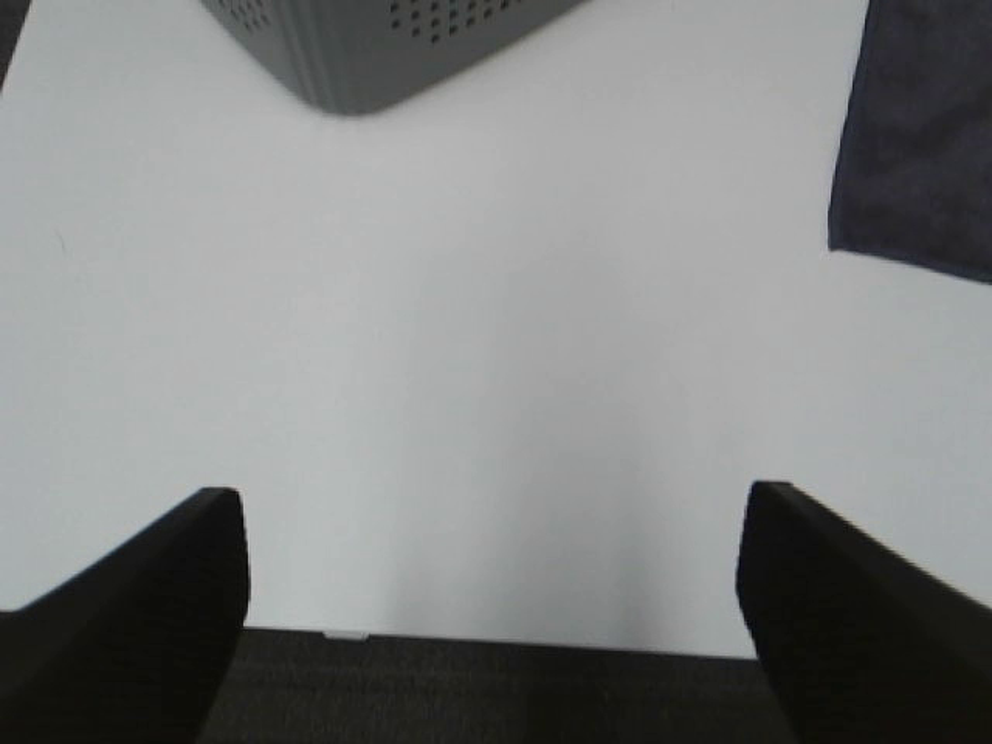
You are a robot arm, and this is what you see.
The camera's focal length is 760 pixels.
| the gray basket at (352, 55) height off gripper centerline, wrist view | 6.9 cm up |
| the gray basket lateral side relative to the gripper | Left |
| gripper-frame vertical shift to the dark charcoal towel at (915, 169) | 1.1 cm up |
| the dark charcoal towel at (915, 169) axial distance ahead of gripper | 30.6 cm |
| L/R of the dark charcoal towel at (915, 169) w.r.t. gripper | Right |
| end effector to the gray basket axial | 28.0 cm |
